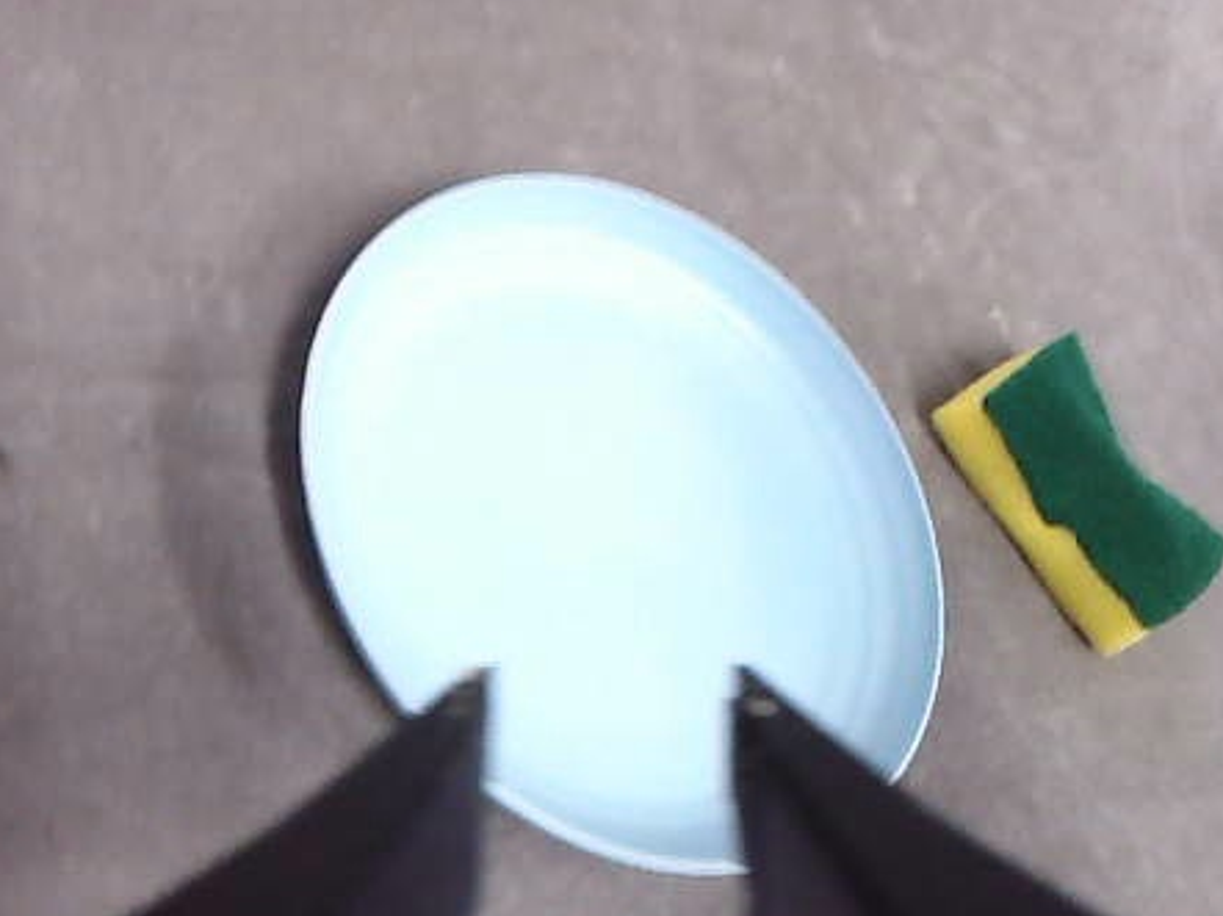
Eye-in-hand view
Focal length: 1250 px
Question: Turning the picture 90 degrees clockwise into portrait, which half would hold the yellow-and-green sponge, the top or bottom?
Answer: Bottom.

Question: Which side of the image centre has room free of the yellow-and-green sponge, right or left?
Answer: Left.

